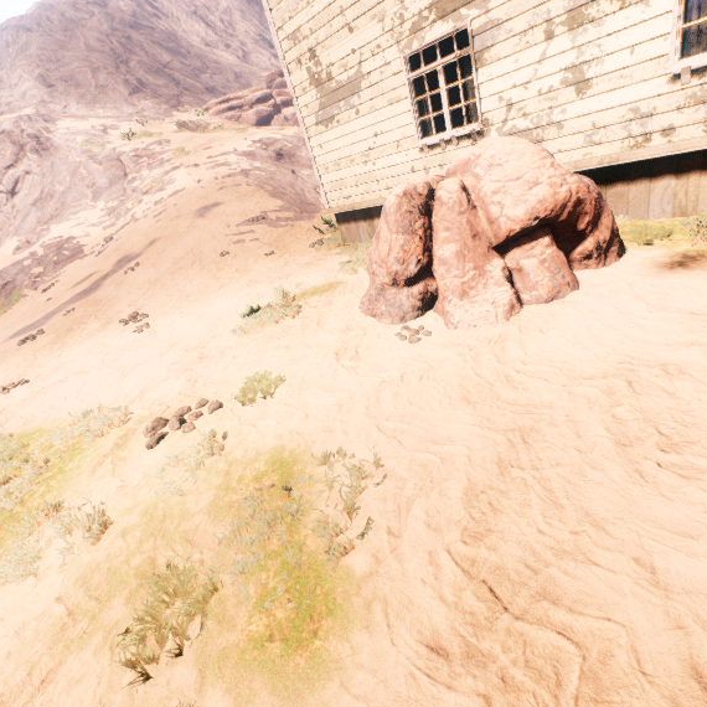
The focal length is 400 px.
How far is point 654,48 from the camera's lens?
5149 mm

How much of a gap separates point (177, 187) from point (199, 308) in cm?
1387

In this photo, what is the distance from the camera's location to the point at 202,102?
118ft

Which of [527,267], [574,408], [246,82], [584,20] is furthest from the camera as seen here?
[246,82]

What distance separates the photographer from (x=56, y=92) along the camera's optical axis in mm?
34388

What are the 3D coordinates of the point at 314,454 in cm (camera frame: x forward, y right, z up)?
(346, -34, -90)

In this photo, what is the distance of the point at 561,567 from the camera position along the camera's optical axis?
204 cm

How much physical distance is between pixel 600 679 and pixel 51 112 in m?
44.2

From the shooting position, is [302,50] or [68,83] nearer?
[302,50]

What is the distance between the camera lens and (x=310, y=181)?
845 inches

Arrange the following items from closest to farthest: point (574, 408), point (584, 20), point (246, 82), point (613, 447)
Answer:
1. point (613, 447)
2. point (574, 408)
3. point (584, 20)
4. point (246, 82)

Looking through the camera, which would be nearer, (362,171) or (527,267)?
(527,267)

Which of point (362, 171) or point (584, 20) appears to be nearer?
point (584, 20)

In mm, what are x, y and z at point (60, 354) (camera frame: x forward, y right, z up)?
(9182, -6747, -33)

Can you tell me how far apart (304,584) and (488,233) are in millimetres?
4381

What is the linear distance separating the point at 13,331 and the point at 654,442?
1717cm

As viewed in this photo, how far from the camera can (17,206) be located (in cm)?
2595

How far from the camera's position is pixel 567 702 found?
157 cm

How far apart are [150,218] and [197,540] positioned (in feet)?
63.7

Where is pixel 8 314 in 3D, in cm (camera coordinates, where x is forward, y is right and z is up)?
(1777, -1531, 169)

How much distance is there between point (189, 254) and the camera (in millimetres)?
14015

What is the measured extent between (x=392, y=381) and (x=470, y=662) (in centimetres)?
262

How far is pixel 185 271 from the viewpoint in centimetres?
1293
